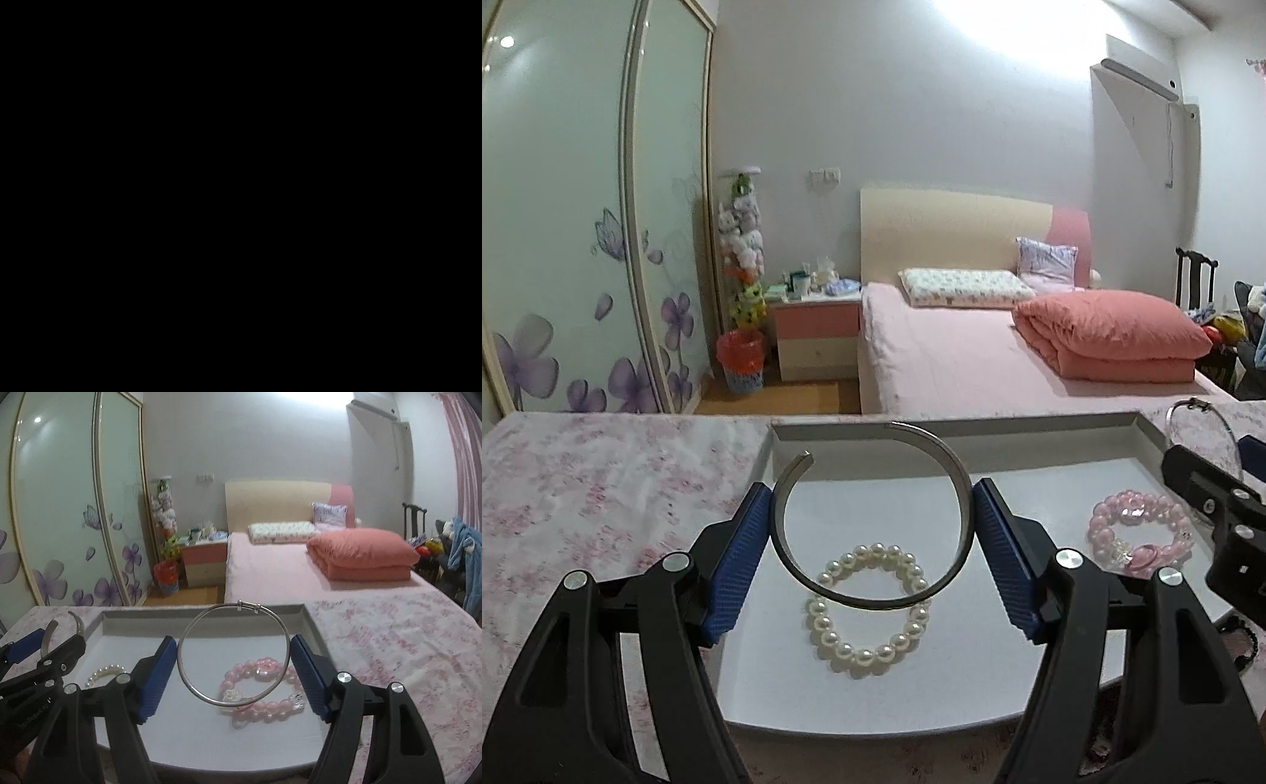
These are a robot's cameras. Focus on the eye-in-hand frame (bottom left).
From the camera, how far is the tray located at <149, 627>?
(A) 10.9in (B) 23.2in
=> A
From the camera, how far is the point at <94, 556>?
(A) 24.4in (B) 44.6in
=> B
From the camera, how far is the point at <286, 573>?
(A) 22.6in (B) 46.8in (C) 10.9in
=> B
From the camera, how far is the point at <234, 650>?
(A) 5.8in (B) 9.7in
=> B
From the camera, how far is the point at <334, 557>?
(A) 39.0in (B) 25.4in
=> A
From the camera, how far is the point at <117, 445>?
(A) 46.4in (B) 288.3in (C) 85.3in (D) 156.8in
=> A
